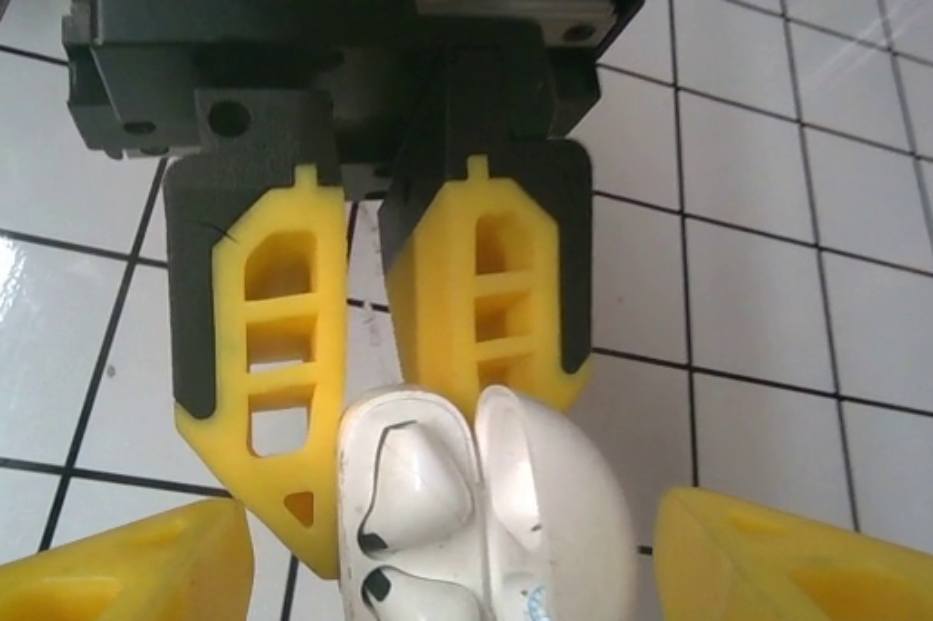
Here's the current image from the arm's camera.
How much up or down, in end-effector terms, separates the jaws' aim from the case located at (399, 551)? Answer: Just 0.6 cm down.
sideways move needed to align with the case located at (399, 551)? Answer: About 0.7 cm left.
